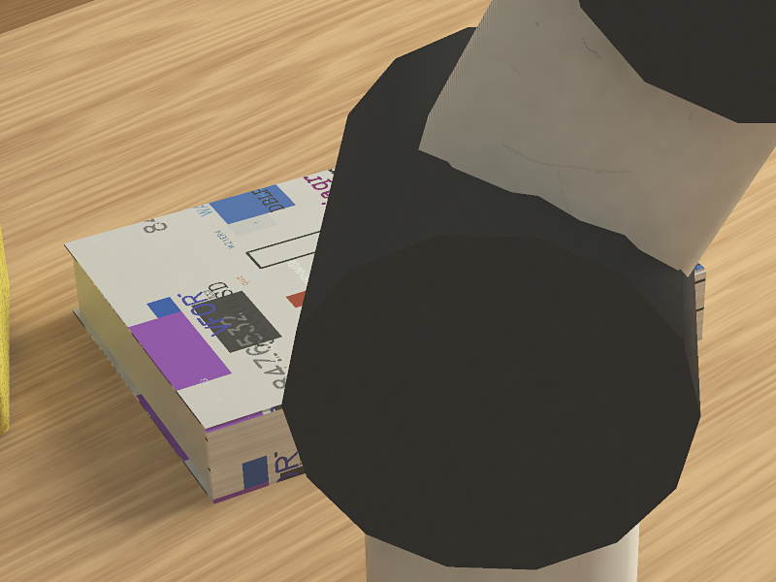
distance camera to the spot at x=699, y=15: 14 inches.
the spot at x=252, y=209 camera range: 29 inches.
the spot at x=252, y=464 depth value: 26 inches.
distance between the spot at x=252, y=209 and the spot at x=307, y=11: 9 inches.
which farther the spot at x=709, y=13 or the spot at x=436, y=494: The spot at x=436, y=494.
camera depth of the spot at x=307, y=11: 37 inches.
